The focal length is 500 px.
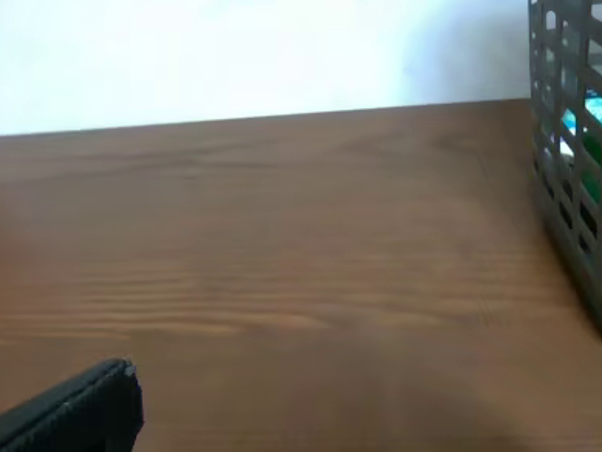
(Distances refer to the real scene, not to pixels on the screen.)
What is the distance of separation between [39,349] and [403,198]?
291mm

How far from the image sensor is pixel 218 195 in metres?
0.491

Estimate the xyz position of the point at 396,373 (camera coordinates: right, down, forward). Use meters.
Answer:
(0.057, 0.086, 0.290)

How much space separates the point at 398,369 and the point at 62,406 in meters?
0.237

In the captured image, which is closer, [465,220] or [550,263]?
[550,263]

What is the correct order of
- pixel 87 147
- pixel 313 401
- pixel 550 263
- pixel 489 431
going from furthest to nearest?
pixel 87 147 → pixel 550 263 → pixel 313 401 → pixel 489 431

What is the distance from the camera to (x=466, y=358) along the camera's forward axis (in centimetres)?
28.9

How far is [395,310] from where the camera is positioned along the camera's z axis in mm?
332

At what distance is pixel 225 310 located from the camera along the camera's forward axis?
36.1cm

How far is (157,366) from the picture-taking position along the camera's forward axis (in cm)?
33.1

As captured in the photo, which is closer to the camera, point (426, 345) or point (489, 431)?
point (489, 431)

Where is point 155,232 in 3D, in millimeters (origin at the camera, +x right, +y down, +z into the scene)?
(-122, 6, 458)

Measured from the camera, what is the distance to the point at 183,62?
610mm

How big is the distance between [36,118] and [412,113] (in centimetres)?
46.9

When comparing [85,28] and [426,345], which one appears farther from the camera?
[85,28]

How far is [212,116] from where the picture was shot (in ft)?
2.122

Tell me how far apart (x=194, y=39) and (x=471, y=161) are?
0.345 meters

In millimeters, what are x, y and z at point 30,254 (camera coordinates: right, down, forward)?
(-223, 23, 460)

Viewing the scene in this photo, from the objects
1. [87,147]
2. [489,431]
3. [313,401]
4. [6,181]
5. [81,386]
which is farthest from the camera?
[87,147]

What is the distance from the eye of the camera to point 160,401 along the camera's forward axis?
12.14 inches

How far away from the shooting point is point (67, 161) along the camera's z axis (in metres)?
0.608

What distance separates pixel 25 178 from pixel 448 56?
483mm

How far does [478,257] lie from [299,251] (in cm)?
13.8
